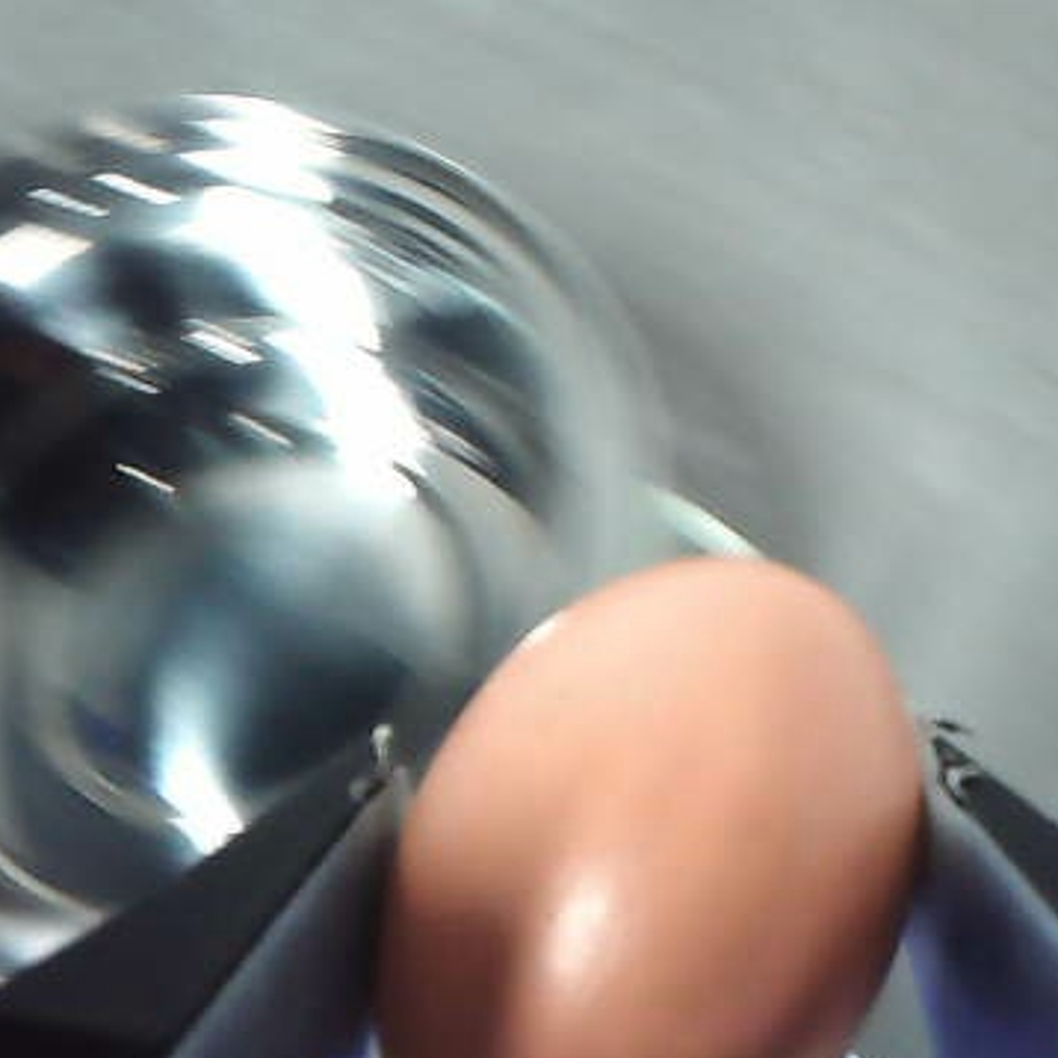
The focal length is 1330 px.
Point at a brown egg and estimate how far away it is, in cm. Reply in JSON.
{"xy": [660, 858], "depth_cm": 9.8}
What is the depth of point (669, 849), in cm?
9.8
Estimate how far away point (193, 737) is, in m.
0.40
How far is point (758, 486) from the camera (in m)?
0.47
